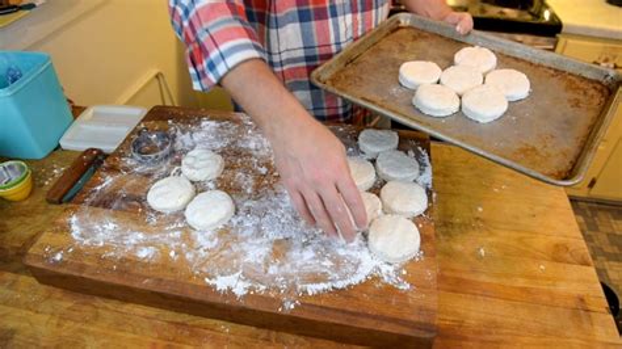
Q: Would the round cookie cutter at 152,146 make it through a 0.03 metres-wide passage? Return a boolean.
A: false
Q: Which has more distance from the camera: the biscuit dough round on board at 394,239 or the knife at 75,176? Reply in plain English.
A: It's the knife.
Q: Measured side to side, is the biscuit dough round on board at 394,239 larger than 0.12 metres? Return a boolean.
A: false
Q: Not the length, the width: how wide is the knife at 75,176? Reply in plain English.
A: Best guess: 0.03 metres.
